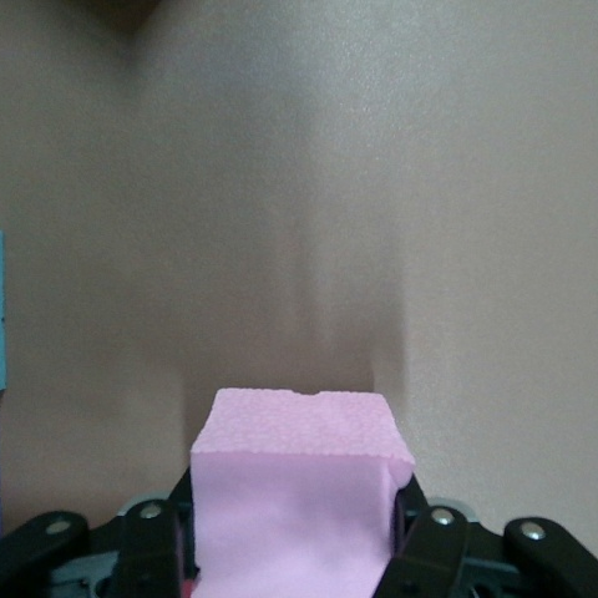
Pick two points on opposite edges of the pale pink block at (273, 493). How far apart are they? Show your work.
Actual size ≈ 5.2 cm
Edges: (193, 493), (395, 493)
Size in pixels = 395 − 193 = 202 px
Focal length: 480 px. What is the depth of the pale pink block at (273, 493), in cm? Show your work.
Distance from the camera = focal length × actual size ÷ size in pixels = 480 × 5.2 ÷ 202 = 12.4 cm
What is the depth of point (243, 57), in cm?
17.9
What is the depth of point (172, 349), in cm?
18.0
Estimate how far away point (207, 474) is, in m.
0.122
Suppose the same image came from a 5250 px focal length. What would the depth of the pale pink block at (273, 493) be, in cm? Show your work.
Distance from the camera = focal length × actual size ÷ size in pixels = 5250 × 5.2 ÷ 202 = 135.1 cm
